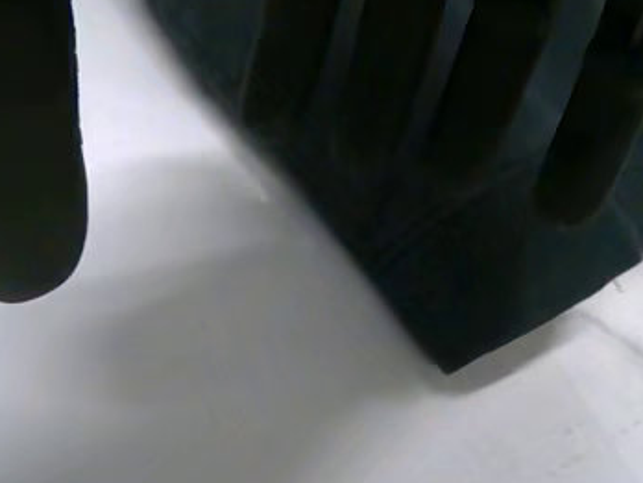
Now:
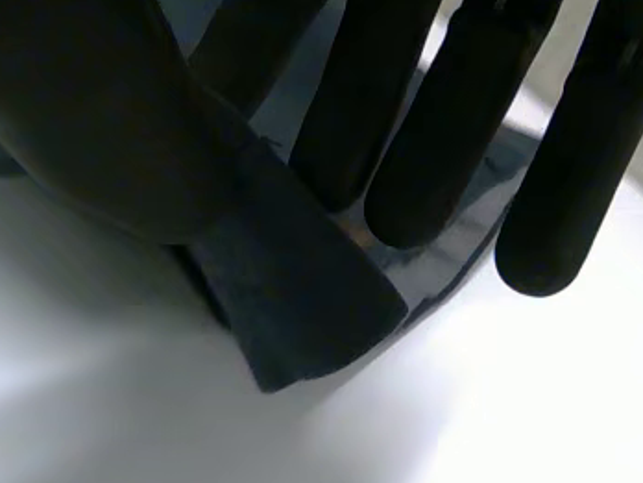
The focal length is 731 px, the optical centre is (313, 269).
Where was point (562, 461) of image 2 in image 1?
out of view
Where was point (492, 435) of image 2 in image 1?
out of view
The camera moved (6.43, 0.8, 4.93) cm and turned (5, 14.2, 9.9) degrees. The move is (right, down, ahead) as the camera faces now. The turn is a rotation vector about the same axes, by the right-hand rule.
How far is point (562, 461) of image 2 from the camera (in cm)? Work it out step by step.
Same point in image 1: out of view, so can't triangulate
Estimated depth ≈ 26.3 cm
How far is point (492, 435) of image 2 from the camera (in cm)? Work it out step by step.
Same point in image 1: out of view, so can't triangulate
Estimated depth ≈ 25.3 cm
